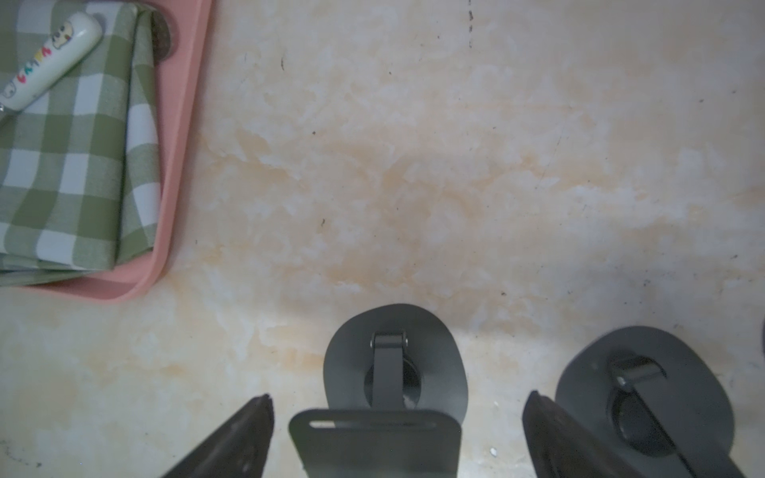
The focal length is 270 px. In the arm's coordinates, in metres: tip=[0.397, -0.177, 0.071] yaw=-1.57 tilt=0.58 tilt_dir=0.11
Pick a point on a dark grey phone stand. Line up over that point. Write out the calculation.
Dark grey phone stand: at (641, 392)
Where the gripper would land: (397, 371)
Error right in the image ≈ 0.113 m
Error up in the image ≈ -0.007 m
Image right, in the arm's axes = (cos(yaw), sin(yaw)) = (cos(-1.57), sin(-1.57)) = (0.001, -1.000)
Image up, in the arm's axes = (-sin(yaw), cos(yaw)) = (1.000, 0.001)
Move = error right × image right + error up × image up = 0.113 × (0.001, -1.000) + (-0.007) × (1.000, 0.001) = (-0.007, -0.113) m
Goal = tip + move = (0.397, -0.177) + (-0.007, -0.113) = (0.390, -0.290) m
Distance to move = √((-0.007)² + (-0.113)²) = 0.113 m
Lined up to begin with (within 0.02 m)? 0.113 ≥ 0.02, so no
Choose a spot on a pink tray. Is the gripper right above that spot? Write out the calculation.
Pink tray: at (112, 286)
Where the gripper would land: (397, 371)
Error right in the image ≈ -0.180 m
Error up in the image ≈ 0.041 m
Image right, in the arm's axes = (cos(yaw), sin(yaw)) = (cos(-1.57), sin(-1.57)) = (0.001, -1.000)
Image up, in the arm's axes = (-sin(yaw), cos(yaw)) = (1.000, 0.001)
Move = error right × image right + error up × image up = -0.180 × (0.001, -1.000) + 0.041 × (1.000, 0.001) = (0.041, 0.180) m
Goal = tip + move = (0.397, -0.177) + (0.041, 0.180) = (0.438, 0.003) m
Distance to move = √(0.041² + 0.180²) = 0.185 m
Lined up (within 0.02 m)? 0.185 ≥ 0.02, so no
